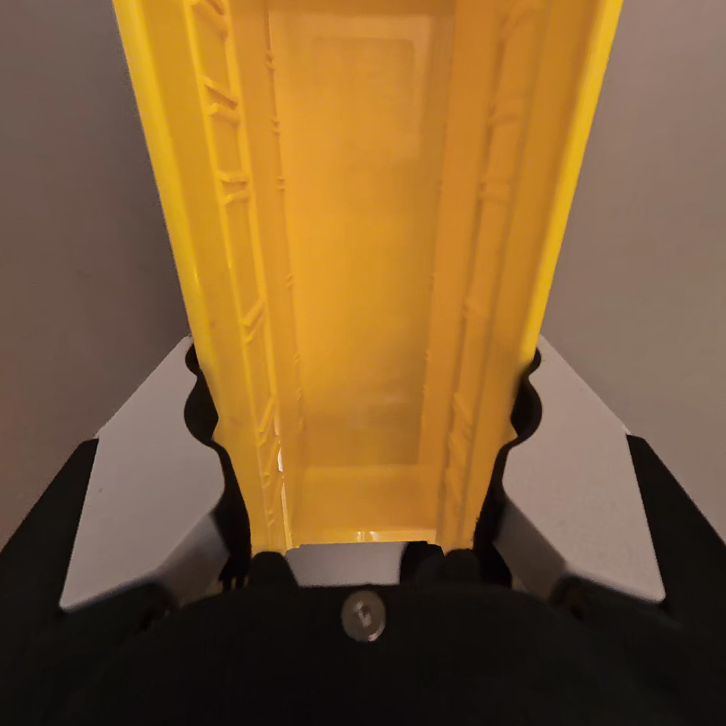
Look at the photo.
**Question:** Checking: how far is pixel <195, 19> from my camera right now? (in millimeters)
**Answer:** 96 millimeters.

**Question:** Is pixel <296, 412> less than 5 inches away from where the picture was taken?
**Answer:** No.

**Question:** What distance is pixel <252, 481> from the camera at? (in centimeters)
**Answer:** 15.5 centimeters.

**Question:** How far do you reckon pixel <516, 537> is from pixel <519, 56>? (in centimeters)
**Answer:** 12.7 centimeters.

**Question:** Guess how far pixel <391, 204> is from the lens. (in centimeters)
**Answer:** 18.4 centimeters.

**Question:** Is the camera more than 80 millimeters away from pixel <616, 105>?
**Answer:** Yes.

